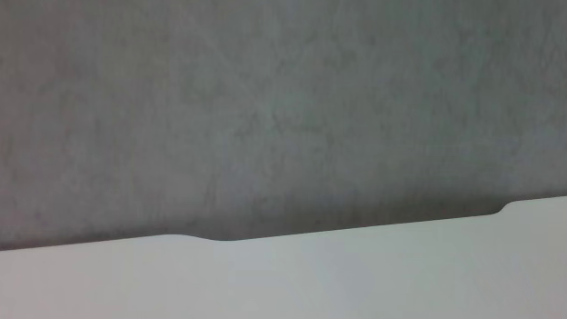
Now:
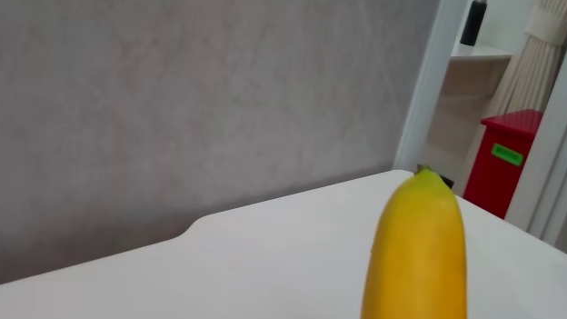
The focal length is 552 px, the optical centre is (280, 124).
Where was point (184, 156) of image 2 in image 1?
[499, 141]
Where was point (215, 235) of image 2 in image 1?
[531, 216]
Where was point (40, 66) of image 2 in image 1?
[398, 52]
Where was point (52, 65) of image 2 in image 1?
[406, 52]
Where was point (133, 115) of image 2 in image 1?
[460, 99]
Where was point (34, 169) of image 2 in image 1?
[385, 139]
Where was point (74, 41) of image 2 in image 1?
[424, 32]
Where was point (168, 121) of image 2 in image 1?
[488, 106]
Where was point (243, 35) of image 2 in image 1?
[559, 28]
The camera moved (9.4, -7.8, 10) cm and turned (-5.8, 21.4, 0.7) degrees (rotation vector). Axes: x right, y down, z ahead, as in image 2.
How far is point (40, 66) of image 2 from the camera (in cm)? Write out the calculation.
Same point in image 1: (398, 52)
Lens distortion: small
Without the rotation = (398, 52) rotated by (5.8, -21.4, -0.7) degrees = (188, -6)
Parallax in x = 188 - 40 = 148 px
Pixels from centre = 188 - 280 = -92 px
Depth = (focal length * move right - pixels from centre * move ahead) / parallax = (552 * 9.4 - (-92) * 10) / 148 = (5188.8 - (-920)) / 148 = 6108.8 / 148 = 41.3 cm
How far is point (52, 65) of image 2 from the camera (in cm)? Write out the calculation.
Same point in image 1: (406, 52)
Lens distortion: small
Without the rotation = (406, 52) rotated by (5.8, -21.4, -0.7) degrees = (196, -5)
Parallax in x = 196 - 52 = 144 px
Pixels from centre = 196 - 280 = -84 px
Depth = (focal length * move right - pixels from centre * move ahead) / parallax = (552 * 9.4 - (-84) * 10) / 144 = (5188.8 - (-840)) / 144 = 6028.8 / 144 = 41.9 cm
